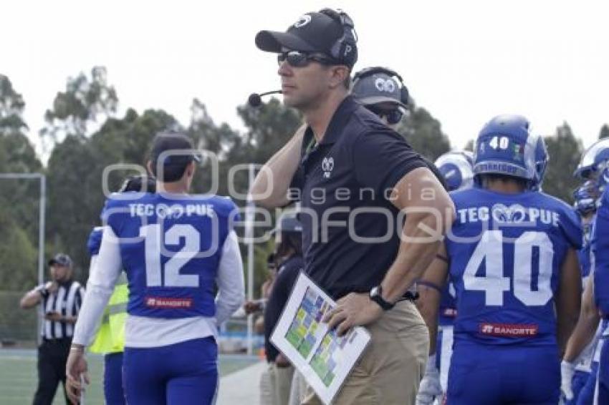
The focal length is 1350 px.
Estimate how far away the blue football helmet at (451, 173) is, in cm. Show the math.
Edges: (453, 151), (453, 190)
Physical size ≈ 27.8 cm
Size in pixels = 190 − 151 = 39 px
Depth = focal length × physical size ÷ size in pixels = 1350 × 27.8 ÷ 39 = 962.3 cm
